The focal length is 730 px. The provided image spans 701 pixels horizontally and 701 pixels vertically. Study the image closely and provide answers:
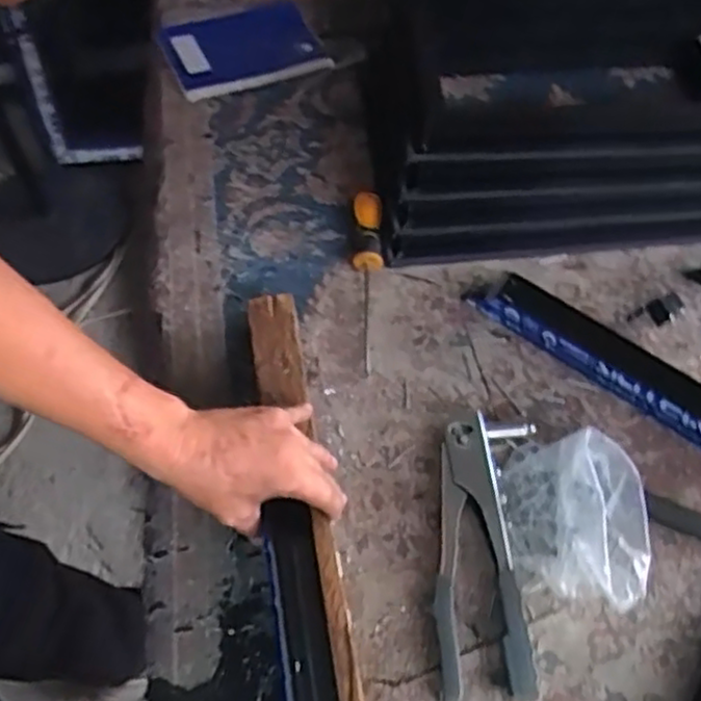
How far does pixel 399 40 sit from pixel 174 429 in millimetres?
693

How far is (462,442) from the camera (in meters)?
0.649

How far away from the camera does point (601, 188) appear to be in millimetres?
758

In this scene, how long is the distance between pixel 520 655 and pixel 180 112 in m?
0.783

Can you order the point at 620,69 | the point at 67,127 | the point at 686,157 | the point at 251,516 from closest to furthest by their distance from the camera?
1. the point at 251,516
2. the point at 686,157
3. the point at 620,69
4. the point at 67,127

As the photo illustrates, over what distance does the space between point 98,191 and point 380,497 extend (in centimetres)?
164.6

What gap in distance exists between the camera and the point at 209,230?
850 millimetres

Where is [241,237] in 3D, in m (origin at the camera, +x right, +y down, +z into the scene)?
(-0.121, -0.126, 0.847)

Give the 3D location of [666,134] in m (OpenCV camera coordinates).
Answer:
(0.313, -0.213, 0.713)

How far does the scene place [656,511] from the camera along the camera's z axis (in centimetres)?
62.2

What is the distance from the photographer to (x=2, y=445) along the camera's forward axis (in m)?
1.580

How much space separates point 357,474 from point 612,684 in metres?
0.274

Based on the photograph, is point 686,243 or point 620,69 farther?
point 620,69

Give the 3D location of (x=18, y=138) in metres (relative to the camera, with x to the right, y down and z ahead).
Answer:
(-0.844, -0.538, 1.979)

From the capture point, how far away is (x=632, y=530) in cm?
57.8

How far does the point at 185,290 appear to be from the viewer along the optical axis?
80.0 cm

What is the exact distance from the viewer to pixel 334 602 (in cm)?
55.1

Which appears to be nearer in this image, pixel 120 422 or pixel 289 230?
pixel 120 422

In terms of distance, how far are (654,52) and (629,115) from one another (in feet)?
0.956

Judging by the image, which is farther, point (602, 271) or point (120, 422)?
point (602, 271)

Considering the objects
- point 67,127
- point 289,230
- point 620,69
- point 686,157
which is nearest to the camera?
point 686,157

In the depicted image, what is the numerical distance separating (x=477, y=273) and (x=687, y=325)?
0.226 metres

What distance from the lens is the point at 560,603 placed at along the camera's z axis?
576 millimetres
